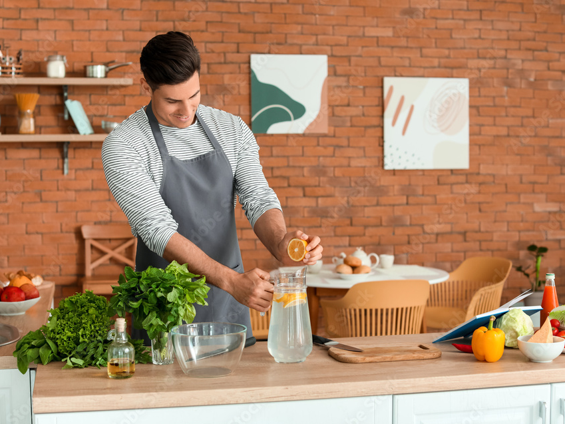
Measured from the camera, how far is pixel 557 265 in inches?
194

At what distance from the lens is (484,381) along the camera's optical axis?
4.71 ft

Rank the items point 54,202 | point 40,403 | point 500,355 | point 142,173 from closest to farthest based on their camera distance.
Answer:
point 40,403
point 500,355
point 142,173
point 54,202

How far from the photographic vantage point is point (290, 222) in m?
4.54

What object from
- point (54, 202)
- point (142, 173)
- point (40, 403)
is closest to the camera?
point (40, 403)

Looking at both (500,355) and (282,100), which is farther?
(282,100)

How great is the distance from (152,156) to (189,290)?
1.96 ft

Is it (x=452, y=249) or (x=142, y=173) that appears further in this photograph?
(x=452, y=249)

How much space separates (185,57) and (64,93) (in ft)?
9.02

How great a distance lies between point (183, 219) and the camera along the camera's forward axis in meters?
1.96

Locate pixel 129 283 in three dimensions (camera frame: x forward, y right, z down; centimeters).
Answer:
(147, -37, 17)

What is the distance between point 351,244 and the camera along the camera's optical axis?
15.2 feet

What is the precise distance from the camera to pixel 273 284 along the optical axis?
1558mm

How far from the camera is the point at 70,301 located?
150cm

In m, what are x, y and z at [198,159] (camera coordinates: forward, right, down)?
(1.97, -0.27, -0.17)

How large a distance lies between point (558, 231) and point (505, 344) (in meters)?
3.66

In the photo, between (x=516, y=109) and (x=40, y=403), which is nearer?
(x=40, y=403)

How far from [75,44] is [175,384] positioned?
3488mm

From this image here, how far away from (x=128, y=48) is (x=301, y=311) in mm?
3325

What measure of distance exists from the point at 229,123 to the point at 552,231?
12.3 feet

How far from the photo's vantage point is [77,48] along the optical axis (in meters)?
4.23

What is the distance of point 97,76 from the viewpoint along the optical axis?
4.05 meters

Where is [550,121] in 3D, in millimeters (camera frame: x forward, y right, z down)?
(4868, 2158, -730)
